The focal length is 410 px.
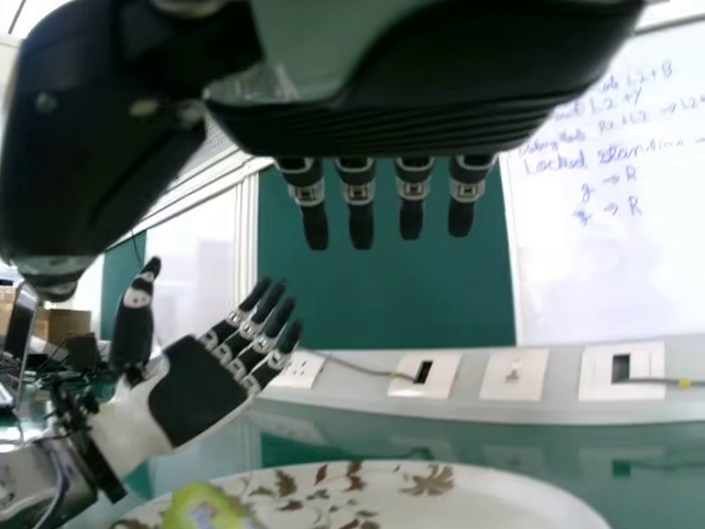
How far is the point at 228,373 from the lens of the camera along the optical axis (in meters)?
0.285

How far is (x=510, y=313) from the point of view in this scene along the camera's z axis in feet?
2.002

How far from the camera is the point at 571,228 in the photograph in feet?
1.884

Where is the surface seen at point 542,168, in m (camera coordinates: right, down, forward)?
(0.250, -0.144, 0.612)

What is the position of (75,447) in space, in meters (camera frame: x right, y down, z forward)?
(-0.192, 0.118, 0.198)

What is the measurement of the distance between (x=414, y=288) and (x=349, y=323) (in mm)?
165

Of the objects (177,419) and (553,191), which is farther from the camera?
(553,191)

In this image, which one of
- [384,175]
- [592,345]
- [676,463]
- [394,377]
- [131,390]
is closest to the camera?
[131,390]

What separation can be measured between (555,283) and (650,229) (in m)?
0.158

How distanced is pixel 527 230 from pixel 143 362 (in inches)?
21.35

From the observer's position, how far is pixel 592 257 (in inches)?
21.59

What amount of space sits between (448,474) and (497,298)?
14.12 inches

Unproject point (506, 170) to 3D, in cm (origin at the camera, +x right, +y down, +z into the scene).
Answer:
(20.2, -14.7, 65.0)

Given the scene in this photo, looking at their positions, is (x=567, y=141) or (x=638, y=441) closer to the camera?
(x=638, y=441)

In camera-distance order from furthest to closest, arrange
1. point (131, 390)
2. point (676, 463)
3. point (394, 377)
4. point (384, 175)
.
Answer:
point (384, 175) > point (394, 377) > point (676, 463) > point (131, 390)

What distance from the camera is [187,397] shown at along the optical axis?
0.261m

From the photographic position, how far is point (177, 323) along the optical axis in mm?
1245

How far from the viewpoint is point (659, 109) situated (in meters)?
0.502

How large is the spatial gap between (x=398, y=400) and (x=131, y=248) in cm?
149.7

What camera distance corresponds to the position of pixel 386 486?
0.313 metres

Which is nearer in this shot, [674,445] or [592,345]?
[674,445]

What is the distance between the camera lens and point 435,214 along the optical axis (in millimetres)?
725

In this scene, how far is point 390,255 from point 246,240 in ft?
1.559
